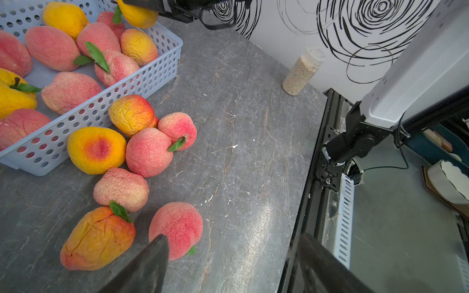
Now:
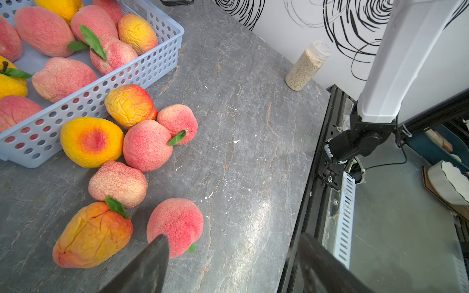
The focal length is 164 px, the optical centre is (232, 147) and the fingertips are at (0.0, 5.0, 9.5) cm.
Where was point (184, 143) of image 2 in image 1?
[184, 149]
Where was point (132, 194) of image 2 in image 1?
[134, 198]
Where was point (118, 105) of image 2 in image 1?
[121, 114]
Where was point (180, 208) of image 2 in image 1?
[180, 211]
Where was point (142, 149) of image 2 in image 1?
[144, 155]
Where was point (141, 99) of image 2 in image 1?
[143, 108]
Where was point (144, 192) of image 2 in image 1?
[146, 196]
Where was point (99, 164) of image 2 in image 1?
[103, 170]
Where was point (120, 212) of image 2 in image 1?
[123, 216]
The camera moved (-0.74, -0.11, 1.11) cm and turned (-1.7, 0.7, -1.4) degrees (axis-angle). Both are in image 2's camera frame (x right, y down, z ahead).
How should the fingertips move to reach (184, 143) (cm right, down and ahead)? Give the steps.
Same point in image 1: (184, 149)
Lens distortion: small
With the camera's turn undone = (184, 149) rotated by (1.7, -0.7, 1.4) degrees = (182, 143)
Disparity in x = 182 - 184 = -2 px, too small to triangulate
Depth: about 29.5 cm
Right of the camera = (x - centre x) * depth / focal length = (184 - 232) * 29.5 / 164 = -8.6 cm
Down from the camera = (y - centre y) * depth / focal length = (143 - 147) * 29.5 / 164 = -0.7 cm
From the fingertips = (right, down, depth) - fingertips = (-8.6, -0.7, 29.5) - (0.0, 5.0, 9.5) = (-8.6, -5.7, 20.0) cm
If I closed now, would that point be between the fingertips? no
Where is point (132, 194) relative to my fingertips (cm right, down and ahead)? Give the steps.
Same point in image 1: (134, 198)
Lens distortion: small
With the camera's turn undone = (134, 198) rotated by (1.7, -0.7, 1.4) degrees = (131, 191)
Disparity in y = 191 - 194 = -3 px, too small to triangulate
Depth: about 21.4 cm
Right of the camera: about -13.2 cm
Down from the camera: about 5.7 cm
From the fingertips = (right, down, depth) - fingertips = (-13.2, 5.7, 21.4) - (0.0, 5.0, 9.5) = (-13.2, 0.7, 11.9) cm
If I closed now, would that point be between the fingertips? no
